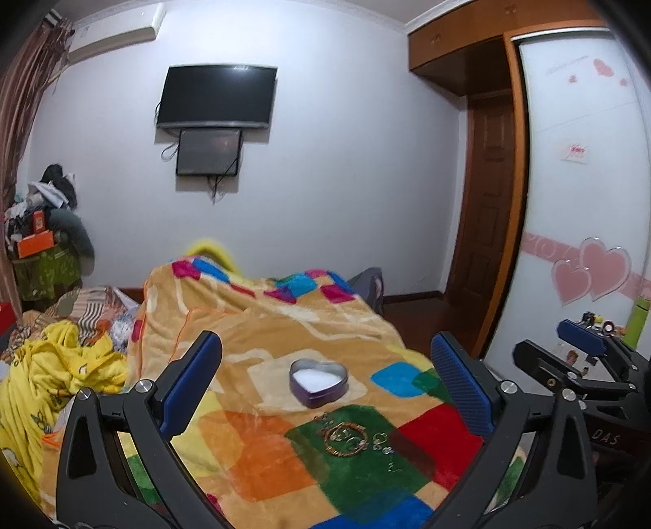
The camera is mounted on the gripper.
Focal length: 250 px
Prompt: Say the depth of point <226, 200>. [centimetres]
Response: 145.2

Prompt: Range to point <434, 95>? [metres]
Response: 1.703

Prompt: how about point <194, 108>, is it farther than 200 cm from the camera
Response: No.

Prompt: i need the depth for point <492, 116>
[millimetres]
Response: 1519

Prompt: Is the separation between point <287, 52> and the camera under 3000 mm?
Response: Yes.

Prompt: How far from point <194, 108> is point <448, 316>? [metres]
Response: 2.464

